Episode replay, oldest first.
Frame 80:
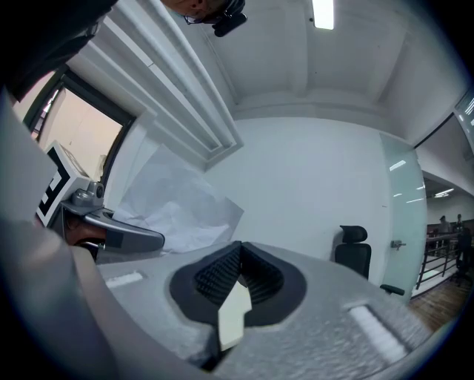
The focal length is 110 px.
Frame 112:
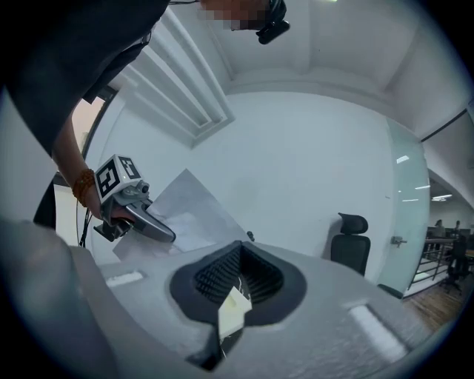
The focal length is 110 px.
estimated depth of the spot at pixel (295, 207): 0.950 m
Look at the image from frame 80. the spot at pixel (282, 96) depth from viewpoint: 1.749 m
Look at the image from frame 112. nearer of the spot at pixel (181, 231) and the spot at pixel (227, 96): the spot at pixel (181, 231)
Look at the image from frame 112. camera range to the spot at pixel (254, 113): 1.262 m
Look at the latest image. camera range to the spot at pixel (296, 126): 1.070 m
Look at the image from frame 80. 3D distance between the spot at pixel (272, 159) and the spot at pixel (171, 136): 1.259 m
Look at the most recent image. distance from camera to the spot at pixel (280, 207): 0.991 m
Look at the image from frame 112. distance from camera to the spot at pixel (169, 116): 1.086 m
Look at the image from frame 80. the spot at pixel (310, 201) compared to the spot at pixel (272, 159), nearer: the spot at pixel (310, 201)
